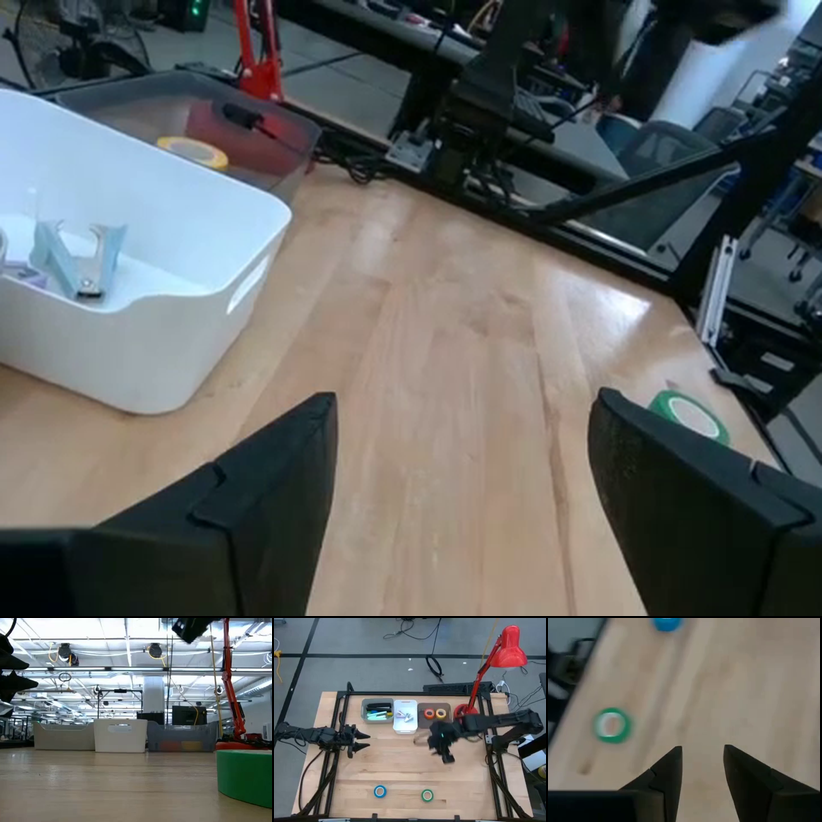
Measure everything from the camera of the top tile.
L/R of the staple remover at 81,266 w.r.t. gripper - left
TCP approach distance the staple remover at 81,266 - 22cm
